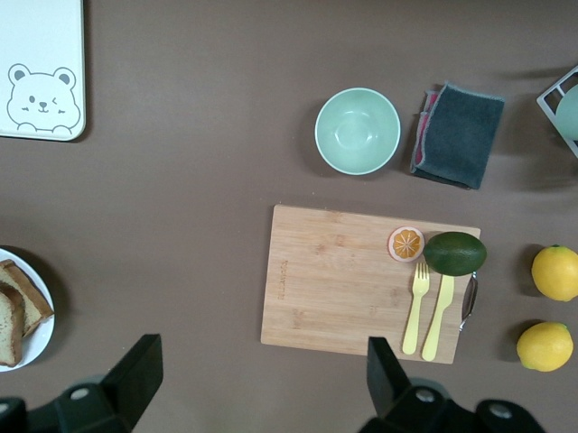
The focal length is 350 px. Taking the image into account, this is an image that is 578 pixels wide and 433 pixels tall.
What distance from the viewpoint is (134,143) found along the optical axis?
555 millimetres

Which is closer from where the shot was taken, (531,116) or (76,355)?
(531,116)

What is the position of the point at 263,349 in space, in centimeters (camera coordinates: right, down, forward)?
(-4.9, 22.9, 60.7)

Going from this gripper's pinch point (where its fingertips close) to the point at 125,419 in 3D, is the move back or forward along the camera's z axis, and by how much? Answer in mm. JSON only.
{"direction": "back", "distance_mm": 49}

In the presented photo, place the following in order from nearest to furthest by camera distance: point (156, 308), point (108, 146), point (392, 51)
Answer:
point (392, 51)
point (108, 146)
point (156, 308)

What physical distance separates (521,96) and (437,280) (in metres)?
0.311

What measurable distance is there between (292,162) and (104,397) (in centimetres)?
47.2

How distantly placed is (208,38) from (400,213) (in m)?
0.403

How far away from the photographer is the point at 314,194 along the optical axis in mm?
560

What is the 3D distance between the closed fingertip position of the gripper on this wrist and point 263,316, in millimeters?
434

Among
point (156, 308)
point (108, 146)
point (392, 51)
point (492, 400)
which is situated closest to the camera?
point (492, 400)

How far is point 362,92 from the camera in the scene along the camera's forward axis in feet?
1.596

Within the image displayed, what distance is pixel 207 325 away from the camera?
0.603m

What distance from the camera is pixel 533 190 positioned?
0.549 m

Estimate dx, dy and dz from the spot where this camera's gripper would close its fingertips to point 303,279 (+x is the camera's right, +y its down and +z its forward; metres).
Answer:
(0.031, 0.040, 0.405)

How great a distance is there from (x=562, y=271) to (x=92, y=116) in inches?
30.02

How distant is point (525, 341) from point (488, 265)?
0.438 feet

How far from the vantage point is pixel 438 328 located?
57.2 cm

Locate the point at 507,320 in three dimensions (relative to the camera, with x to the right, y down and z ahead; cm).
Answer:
(36.5, 17.4, 58.5)

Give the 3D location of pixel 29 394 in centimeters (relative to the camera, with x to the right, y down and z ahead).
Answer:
(-48.0, 32.4, 63.6)

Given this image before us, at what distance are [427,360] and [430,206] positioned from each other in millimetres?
259

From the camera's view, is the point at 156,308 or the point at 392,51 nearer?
the point at 392,51

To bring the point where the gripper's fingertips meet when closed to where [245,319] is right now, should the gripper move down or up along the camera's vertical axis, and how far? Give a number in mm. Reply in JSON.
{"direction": "down", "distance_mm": 115}

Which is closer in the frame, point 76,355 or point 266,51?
point 266,51

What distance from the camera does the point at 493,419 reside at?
0.305 feet

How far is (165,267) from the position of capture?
0.588 metres

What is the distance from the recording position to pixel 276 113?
542mm
